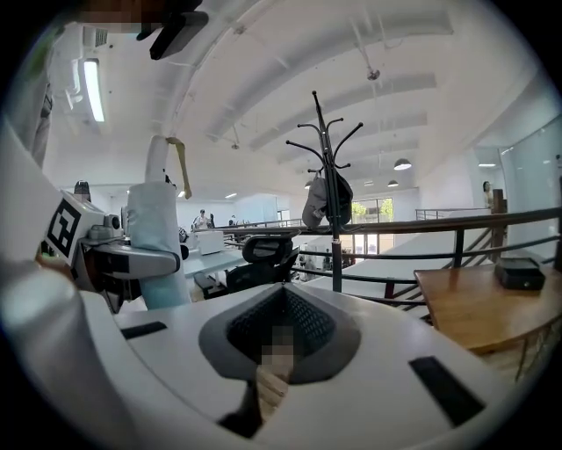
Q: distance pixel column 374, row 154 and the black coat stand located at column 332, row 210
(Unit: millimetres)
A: Around 5264 millimetres
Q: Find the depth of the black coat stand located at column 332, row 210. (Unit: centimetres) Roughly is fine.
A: Around 63 centimetres
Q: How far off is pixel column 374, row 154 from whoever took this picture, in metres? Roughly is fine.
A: Around 4.01 metres
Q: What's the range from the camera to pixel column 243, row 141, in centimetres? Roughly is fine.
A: Around 362 centimetres
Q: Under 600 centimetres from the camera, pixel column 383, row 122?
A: Yes
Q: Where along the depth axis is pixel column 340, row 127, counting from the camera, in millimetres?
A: Around 3303 millimetres
